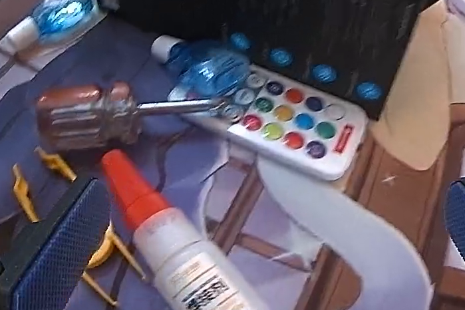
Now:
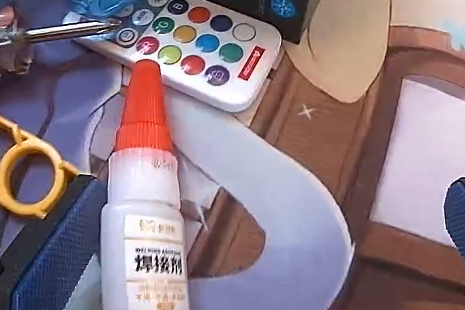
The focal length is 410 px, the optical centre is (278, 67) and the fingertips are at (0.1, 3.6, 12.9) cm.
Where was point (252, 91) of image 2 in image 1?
[345, 162]
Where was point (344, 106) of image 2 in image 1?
[418, 173]
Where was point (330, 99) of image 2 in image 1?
[407, 167]
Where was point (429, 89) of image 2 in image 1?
out of view
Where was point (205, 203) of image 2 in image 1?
[311, 256]
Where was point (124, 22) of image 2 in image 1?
[228, 100]
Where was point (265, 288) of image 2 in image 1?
out of view
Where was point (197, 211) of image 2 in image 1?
[304, 263]
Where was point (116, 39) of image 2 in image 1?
[222, 116]
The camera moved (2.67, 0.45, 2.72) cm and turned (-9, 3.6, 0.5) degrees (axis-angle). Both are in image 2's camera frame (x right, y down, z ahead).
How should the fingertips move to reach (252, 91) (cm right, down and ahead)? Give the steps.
Match in image 1: (345, 162)
Lens distortion: small
Without the rotation = (345, 162) rotated by (9, -3.6, -0.5) degrees = (318, 95)
Parallax in x = 318 - 252 = 66 px
Pixels from centre = 318 - 278 = 40 px
Depth = (focal length · move right - pixels from centre · move ahead) / parallax = (410 · 2.67 - 40 · 2.72) / 66 = (1094.7 - 108.8) / 66 = 985.9 / 66 = 14.9 cm
Right of the camera = (x - centre x) · depth / focal length = (252 - 278) · 14.9 / 410 = -0.9 cm
Down from the camera = (y - centre y) · depth / focal length = (91 - 67) · 14.9 / 410 = 0.9 cm
Offset = (right, down, depth) - fingertips = (-0.9, 0.9, 14.9) - (0.1, 3.6, 12.9) = (-1.0, -2.7, 2.0) cm
Between the fingers? no
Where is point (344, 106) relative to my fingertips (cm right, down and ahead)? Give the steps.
Match in image 1: (418, 173)
Lens distortion: too large to triangulate
Depth by eye ≈ 15.0 cm
Right of the camera = (x - centre x) · depth / focal length = (344 - 278) · 15.0 / 410 = 2.4 cm
Down from the camera = (y - centre y) · depth / focal length = (106 - 67) · 15.0 / 410 = 1.4 cm
Offset = (right, down, depth) - fingertips = (2.4, 1.4, 15.0) - (0.1, 3.6, 12.9) = (2.3, -2.2, 2.1) cm
Between the fingers? no
